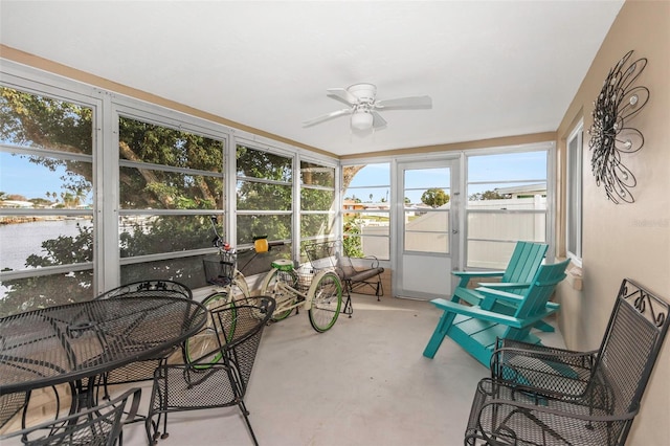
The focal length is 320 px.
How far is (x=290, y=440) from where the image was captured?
1945 millimetres

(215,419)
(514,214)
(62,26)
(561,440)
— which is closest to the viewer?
(561,440)

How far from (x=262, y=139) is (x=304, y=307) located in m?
2.12

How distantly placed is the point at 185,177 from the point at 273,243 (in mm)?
1398

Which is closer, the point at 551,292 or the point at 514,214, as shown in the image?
the point at 551,292

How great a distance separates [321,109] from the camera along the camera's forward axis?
318 cm

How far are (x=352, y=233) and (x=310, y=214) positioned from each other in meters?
1.03

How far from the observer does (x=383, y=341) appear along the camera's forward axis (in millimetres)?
3398

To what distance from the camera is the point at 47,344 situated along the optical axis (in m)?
1.45

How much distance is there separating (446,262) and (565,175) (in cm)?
192

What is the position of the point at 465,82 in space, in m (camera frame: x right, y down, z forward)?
(1.03, -1.11, 2.55)

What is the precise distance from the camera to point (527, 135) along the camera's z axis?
168 inches

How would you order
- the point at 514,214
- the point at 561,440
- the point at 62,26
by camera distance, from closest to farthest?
1. the point at 561,440
2. the point at 62,26
3. the point at 514,214

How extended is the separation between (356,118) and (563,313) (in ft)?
9.79

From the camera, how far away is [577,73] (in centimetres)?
242

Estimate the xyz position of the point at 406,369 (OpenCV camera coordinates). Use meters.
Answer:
(0.63, 1.27, 2.81)

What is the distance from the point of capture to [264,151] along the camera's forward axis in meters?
4.16

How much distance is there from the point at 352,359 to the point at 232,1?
2.83 metres

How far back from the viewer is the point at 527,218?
14.3ft

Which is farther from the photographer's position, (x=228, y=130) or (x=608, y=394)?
(x=228, y=130)

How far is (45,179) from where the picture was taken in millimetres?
2258

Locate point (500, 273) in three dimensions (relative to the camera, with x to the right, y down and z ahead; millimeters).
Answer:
(1819, 557, 3539)
